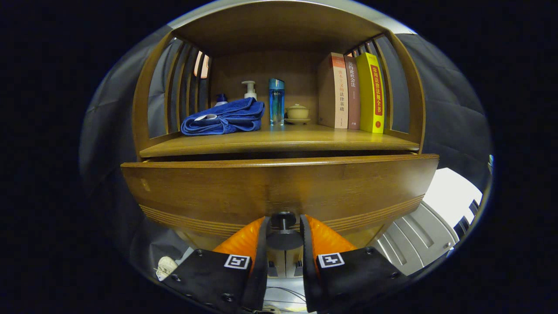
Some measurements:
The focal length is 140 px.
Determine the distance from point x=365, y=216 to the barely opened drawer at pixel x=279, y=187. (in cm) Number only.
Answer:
13
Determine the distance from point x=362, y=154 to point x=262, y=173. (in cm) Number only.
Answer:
16
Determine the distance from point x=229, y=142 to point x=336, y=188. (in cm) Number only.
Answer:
15
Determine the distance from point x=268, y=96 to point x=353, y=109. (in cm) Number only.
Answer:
31
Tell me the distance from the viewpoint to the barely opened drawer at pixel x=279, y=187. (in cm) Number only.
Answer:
13
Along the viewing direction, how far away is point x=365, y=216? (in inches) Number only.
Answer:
6
